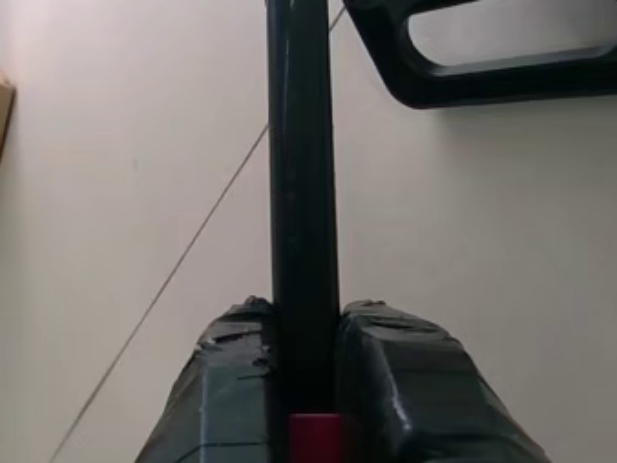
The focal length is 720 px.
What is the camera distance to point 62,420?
1.274ft

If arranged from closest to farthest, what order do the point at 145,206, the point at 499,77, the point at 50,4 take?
the point at 499,77 < the point at 145,206 < the point at 50,4

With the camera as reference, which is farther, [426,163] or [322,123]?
[426,163]

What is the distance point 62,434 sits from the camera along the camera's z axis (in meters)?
0.387

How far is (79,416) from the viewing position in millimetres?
374

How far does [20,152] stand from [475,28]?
0.360 m

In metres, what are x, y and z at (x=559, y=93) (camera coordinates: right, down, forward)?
(0.062, -0.034, 0.188)

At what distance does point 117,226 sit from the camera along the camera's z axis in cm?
36.0

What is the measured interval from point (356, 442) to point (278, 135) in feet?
0.136

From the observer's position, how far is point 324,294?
0.093 meters

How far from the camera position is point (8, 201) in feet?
1.615

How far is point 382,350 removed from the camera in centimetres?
7.4

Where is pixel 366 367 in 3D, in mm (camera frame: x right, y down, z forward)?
(6, 14, 75)

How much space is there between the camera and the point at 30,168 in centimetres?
46.8

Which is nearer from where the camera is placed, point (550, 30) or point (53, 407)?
point (550, 30)

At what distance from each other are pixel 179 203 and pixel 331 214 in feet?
0.770

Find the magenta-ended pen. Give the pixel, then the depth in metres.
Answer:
(302, 164), 0.095 metres

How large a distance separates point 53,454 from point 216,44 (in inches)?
9.73
